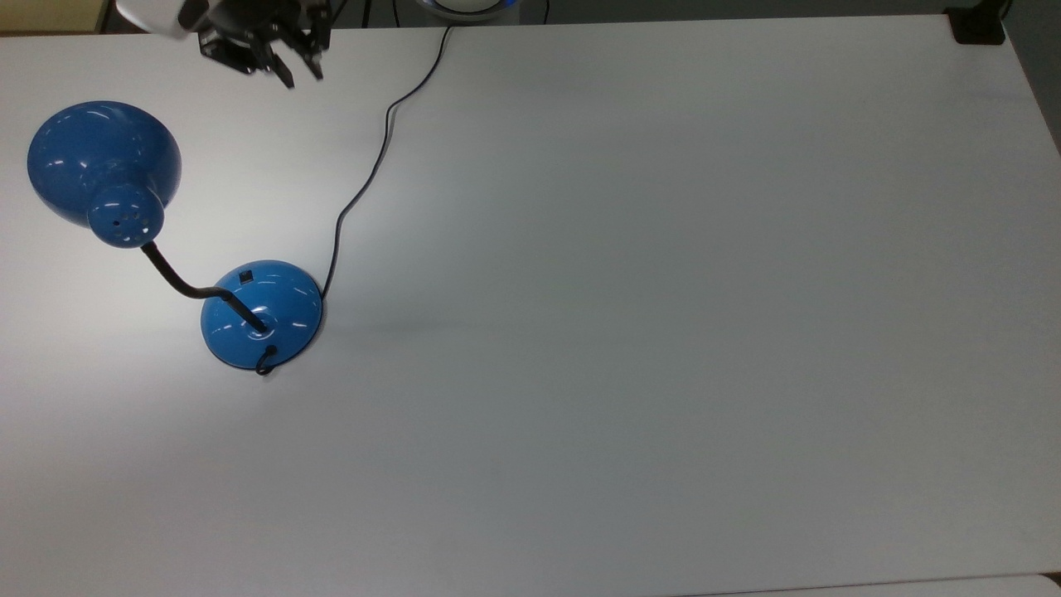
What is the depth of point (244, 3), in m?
0.64
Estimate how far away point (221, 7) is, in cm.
63.3
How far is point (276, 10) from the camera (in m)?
0.69
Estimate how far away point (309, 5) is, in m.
0.70
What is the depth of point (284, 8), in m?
0.69
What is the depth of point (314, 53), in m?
0.76
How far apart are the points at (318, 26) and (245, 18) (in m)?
0.08
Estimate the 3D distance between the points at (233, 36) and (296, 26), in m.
0.06
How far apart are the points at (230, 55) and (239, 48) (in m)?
0.03
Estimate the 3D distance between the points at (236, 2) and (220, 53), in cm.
9.9
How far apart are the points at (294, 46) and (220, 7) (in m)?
0.10
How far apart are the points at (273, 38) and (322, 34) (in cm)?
4.7
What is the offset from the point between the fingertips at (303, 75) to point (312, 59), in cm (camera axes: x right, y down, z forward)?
1.8, -0.7, -3.0
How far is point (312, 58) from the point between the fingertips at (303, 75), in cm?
3.5
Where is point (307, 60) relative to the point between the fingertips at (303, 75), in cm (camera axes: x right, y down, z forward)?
1.5, -0.4, -3.4
